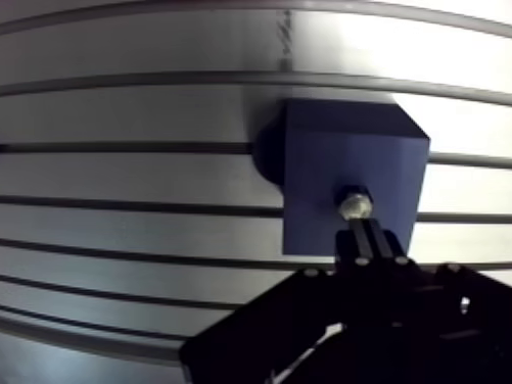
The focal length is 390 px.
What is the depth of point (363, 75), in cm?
24.3
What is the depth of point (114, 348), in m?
0.37
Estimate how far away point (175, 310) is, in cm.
34.2
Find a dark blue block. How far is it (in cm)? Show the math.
Location: (357, 144)
Edge pixels: (284, 176), (422, 180)
Size in the image = √((422 - 284)² + (180 - 176)²) = 138 px
Physical size ≈ 7.3 cm
Distance = focal length × physical size / size in the image = 390 × 7.3 / 138 = 20.6 cm
